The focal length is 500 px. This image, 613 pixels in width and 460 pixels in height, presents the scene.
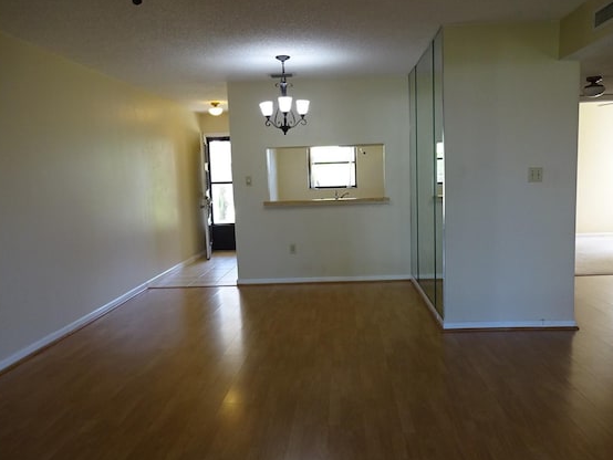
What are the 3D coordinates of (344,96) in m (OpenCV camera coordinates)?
(0.43, -1.49, 5.62)

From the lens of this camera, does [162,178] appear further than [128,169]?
Yes

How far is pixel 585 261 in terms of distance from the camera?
6654 mm

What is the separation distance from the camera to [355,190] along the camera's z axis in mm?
7844

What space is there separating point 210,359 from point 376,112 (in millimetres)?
3422

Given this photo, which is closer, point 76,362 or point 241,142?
point 76,362

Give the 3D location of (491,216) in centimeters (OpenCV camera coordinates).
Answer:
(142, -11, 379)

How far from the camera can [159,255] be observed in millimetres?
6359

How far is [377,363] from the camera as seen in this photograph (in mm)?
3266

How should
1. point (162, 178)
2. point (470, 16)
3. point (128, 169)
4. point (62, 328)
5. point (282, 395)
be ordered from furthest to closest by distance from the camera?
point (162, 178), point (128, 169), point (62, 328), point (470, 16), point (282, 395)

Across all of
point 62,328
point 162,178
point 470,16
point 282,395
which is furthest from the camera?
point 162,178

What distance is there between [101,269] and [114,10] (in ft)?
8.13

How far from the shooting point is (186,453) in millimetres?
2268

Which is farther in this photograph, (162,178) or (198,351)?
(162,178)

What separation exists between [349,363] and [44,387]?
1.91m

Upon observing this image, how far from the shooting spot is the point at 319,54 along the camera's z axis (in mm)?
4452

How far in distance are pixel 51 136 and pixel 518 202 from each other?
3.70 m

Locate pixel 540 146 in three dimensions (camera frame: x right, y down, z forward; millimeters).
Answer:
(1755, -626, 3704)

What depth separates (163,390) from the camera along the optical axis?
2.98m

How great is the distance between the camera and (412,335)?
381cm

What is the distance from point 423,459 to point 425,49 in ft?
11.2

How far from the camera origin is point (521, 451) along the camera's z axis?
216 centimetres

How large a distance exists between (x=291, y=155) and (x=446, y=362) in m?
5.12
